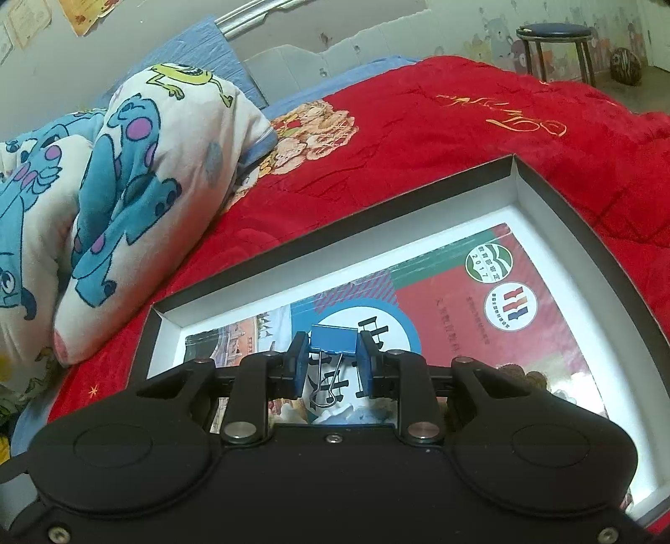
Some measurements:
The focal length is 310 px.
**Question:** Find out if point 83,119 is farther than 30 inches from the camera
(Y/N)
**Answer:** N

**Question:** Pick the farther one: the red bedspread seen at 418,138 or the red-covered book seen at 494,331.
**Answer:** The red bedspread

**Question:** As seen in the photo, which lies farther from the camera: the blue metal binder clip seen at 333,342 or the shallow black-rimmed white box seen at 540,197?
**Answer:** The shallow black-rimmed white box

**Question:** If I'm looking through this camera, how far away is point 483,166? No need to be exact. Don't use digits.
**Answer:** Seven inches

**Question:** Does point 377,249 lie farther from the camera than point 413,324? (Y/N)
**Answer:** Y

